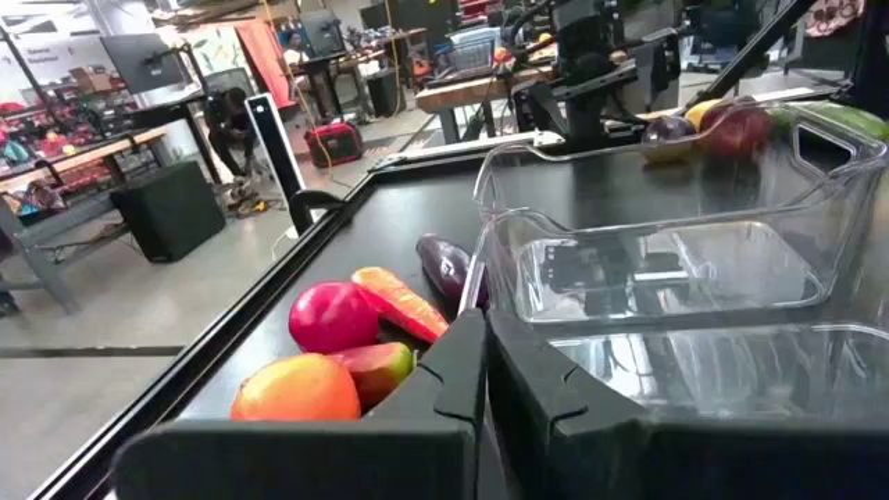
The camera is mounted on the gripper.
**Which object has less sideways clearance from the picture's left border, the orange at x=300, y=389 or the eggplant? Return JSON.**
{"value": "the orange"}

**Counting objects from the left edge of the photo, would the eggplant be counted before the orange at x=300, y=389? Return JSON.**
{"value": "no"}

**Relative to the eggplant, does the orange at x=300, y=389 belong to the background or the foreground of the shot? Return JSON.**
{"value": "the foreground"}

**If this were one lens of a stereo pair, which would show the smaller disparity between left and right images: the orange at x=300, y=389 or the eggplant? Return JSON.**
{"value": "the eggplant"}

